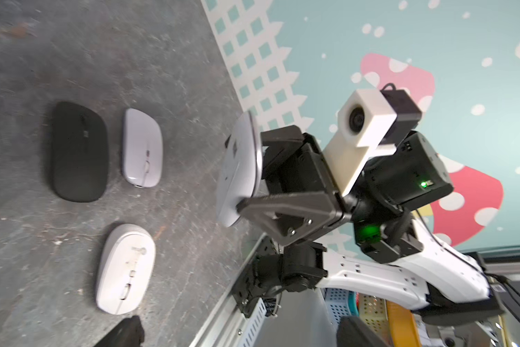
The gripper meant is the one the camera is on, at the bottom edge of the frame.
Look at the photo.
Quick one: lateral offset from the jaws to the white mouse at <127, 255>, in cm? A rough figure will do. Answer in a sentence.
The lateral offset of the white mouse at <127, 255> from the gripper fingertips is 13 centimetres left.
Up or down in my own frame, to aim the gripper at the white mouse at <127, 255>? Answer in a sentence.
In the gripper's own frame, pointing straight at the white mouse at <127, 255> requires the gripper to move down.
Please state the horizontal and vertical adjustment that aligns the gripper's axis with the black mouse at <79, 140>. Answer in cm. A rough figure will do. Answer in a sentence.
The sideways and vertical offset from the gripper's axis to the black mouse at <79, 140> is 18 centimetres left and 3 centimetres up.
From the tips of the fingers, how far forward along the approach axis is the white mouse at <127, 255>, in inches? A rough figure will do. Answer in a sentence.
The axial distance from the jaws to the white mouse at <127, 255> is 6 inches.
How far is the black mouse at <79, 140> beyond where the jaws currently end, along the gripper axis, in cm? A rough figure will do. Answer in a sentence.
Moving straight along its axis, the tool tip reaches the level of the black mouse at <79, 140> after 20 centimetres.
